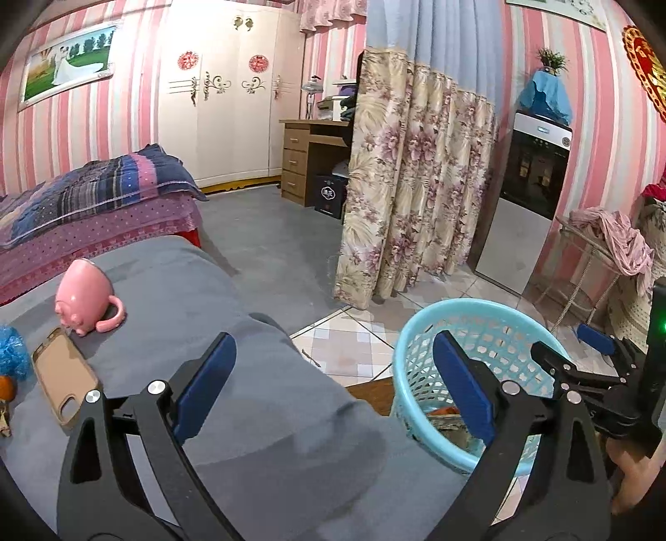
**Question:** how far away is the spot at pixel (156, 140) from the camera in this shot
(A) 4061 mm (B) 2119 mm
**Answer:** (B) 2119 mm

**Question:** how far away is the spot at pixel (304, 409) from the camera in this shot
(A) 188 mm (B) 125 mm
**Answer:** (A) 188 mm

**Question:** how far away is the spot at pixel (475, 224) from the camera in this shot
(A) 378 mm (B) 677 mm (C) 2175 mm (D) 1214 mm
**Answer:** (D) 1214 mm

**Question:** how far away is the spot at pixel (253, 371) from the camera in this shot
(A) 107 mm (B) 152 mm (C) 304 mm (D) 215 mm
**Answer:** (D) 215 mm

**Question:** how far away is the spot at pixel (446, 104) from the camera in this shot
(A) 743 mm (B) 349 mm (C) 1585 mm (D) 163 mm
**Answer:** (A) 743 mm

**Question:** how far away is the spot at pixel (219, 186) from the camera in this shot
(A) 2382 mm (B) 4908 mm (C) 10110 mm (D) 20828 mm
**Answer:** (A) 2382 mm

**Question:** what is distance of the spot at pixel (153, 346) to the camera
(A) 50 mm (B) 440 mm (C) 103 mm (D) 213 mm
**Answer:** (D) 213 mm

